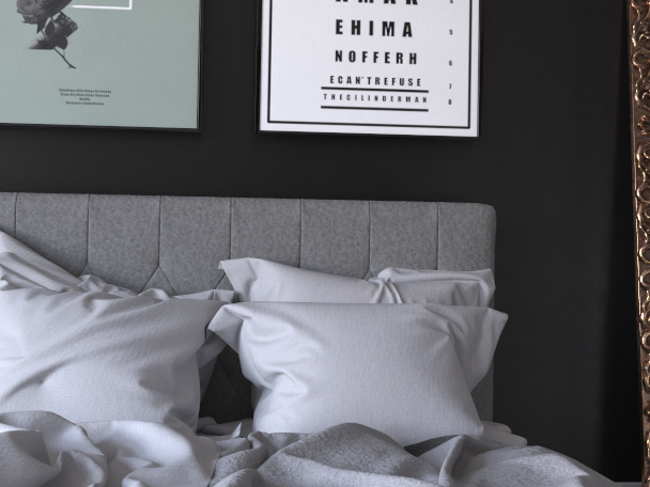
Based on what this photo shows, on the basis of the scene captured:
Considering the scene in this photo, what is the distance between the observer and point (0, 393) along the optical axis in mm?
2389

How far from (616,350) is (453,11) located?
1.33 metres

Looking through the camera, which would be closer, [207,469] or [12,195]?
[207,469]

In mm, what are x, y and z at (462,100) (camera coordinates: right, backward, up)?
(475, -3302, 496)

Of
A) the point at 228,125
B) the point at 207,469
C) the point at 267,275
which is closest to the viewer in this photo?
the point at 207,469

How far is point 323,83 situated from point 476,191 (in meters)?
0.66

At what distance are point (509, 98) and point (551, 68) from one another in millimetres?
187

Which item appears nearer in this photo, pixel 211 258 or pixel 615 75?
pixel 211 258

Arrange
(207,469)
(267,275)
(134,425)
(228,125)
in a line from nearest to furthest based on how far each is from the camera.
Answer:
(207,469) → (134,425) → (267,275) → (228,125)

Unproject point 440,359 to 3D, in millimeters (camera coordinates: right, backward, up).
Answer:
(316, -2638, -316)

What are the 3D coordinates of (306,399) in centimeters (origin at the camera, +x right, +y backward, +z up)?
(-5, -249, -41)

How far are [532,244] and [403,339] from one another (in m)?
0.97

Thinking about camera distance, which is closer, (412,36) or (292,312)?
(292,312)

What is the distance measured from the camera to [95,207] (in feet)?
9.91

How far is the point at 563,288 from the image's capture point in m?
3.42

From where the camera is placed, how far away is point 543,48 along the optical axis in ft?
11.1

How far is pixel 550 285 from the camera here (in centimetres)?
341

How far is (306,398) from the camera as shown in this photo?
249cm

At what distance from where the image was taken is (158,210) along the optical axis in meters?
3.05

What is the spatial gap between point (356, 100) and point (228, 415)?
3.75 ft

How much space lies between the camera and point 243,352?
8.96ft

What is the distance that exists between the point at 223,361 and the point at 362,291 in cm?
52

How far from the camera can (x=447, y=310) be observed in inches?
110
